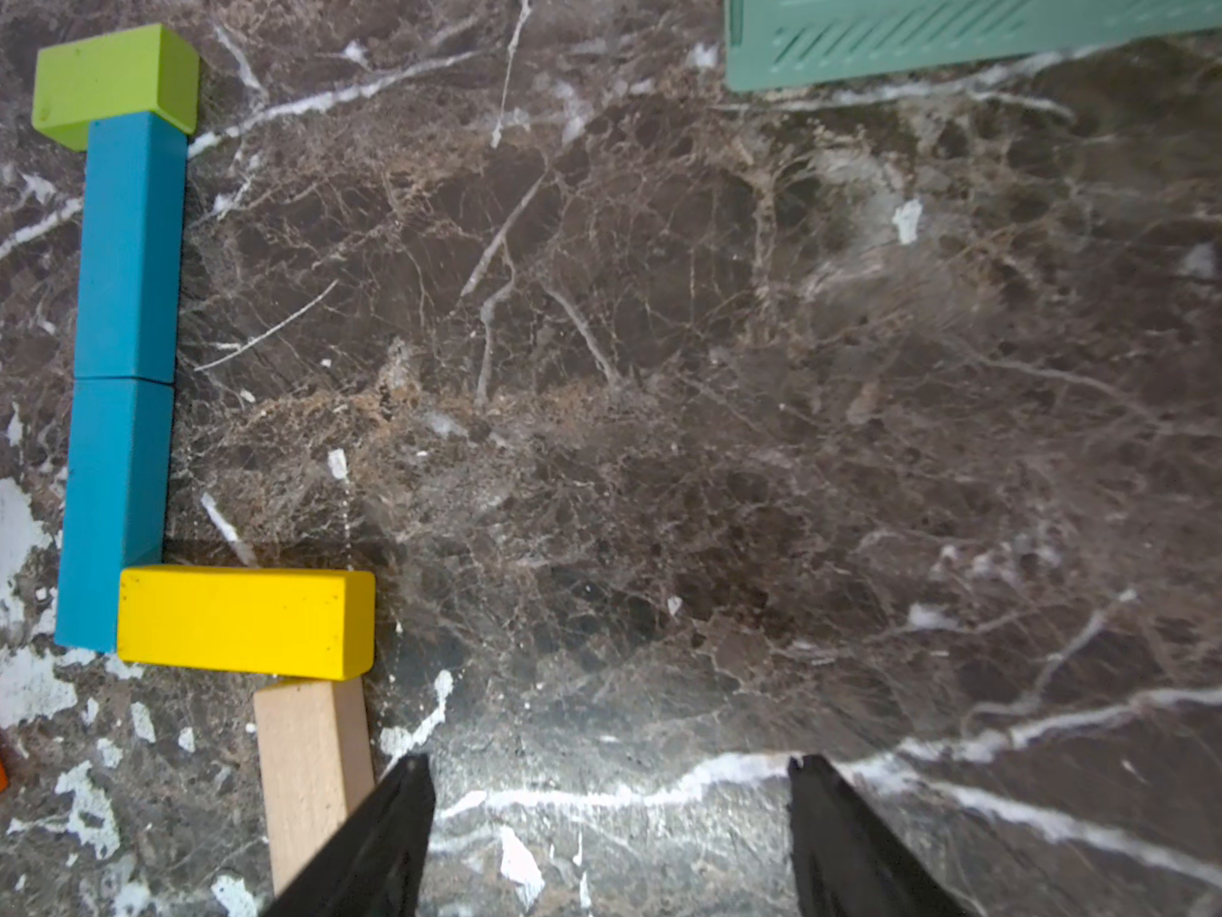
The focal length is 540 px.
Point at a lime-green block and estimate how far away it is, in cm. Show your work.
Pixel: (129, 71)
Endpoints: (34, 99), (198, 76)
Size in the image = √((198 - 34)² + (99 - 76)²) = 166 px
Physical size ≈ 6.4 cm
Distance = focal length · physical size / size in the image = 540 · 6.4 / 166 = 20.8 cm
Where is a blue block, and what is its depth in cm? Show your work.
Pixel: (135, 165)
Endpoints: (123, 377), (138, 113)
Size in the image = √((138 - 123)² + (377 - 113)²) = 264 px
Physical size ≈ 8.8 cm
Distance = focal length · physical size / size in the image = 540 · 8.8 / 264 = 18.0 cm
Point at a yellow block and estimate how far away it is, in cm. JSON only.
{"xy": [209, 618], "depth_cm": 17.6}
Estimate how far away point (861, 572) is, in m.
0.147
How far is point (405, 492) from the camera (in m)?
0.179
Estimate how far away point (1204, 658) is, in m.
0.129
